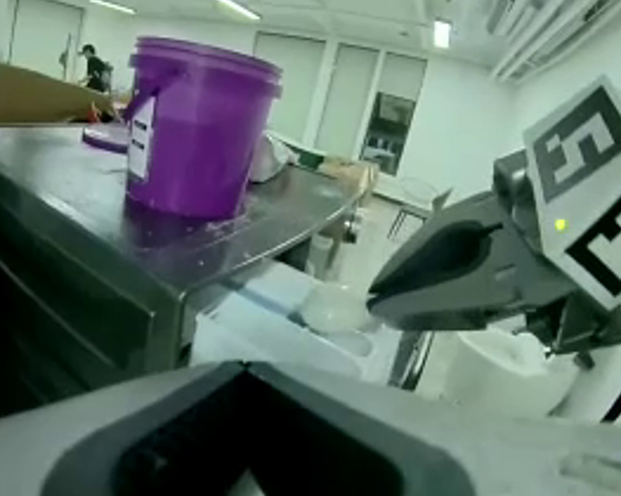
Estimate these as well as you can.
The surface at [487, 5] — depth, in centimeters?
About 299.6 cm
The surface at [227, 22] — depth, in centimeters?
About 418.0 cm
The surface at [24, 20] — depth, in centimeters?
About 281.9 cm
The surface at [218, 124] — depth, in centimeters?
About 30.6 cm
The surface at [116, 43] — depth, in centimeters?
About 363.5 cm
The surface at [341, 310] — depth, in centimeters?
About 27.4 cm
